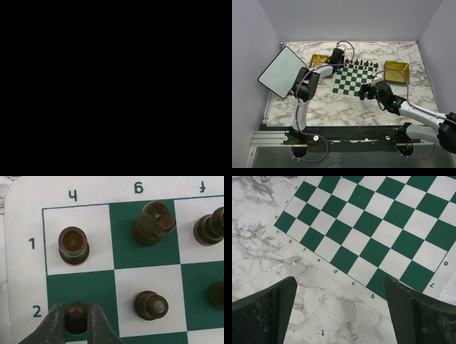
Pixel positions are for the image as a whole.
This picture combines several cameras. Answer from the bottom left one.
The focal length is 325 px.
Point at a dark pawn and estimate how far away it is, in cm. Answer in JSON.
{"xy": [76, 313], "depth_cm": 15.5}
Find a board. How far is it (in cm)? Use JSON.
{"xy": [28, 222], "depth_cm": 18.1}
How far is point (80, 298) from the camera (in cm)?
17.8
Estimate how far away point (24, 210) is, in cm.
18.2
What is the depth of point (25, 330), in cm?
17.6
